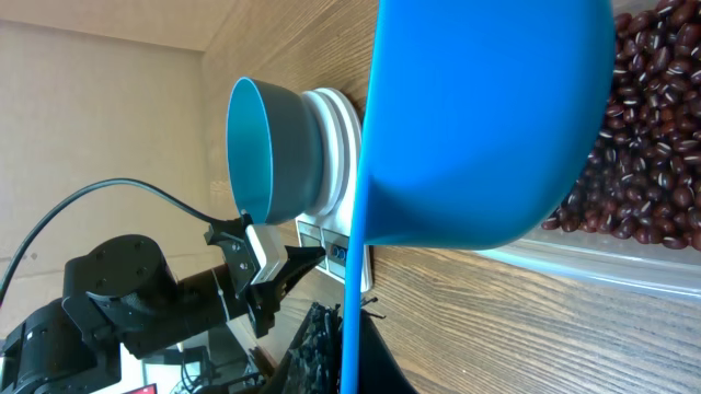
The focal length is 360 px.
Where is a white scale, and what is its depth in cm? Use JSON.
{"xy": [324, 222], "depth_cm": 41.6}
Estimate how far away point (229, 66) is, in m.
0.827
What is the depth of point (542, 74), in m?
0.093
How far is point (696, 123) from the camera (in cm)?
13.4
